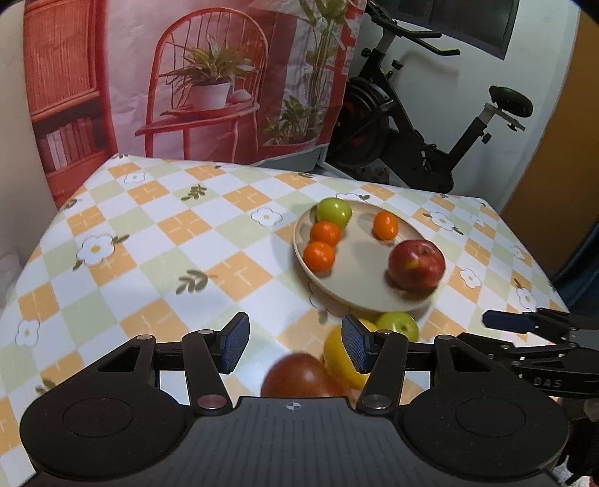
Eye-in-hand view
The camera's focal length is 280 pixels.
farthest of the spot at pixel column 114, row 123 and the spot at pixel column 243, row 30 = The spot at pixel column 243, row 30.
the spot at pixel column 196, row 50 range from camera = 598 millimeters.
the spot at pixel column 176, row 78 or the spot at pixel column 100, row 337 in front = The spot at pixel column 100, row 337.
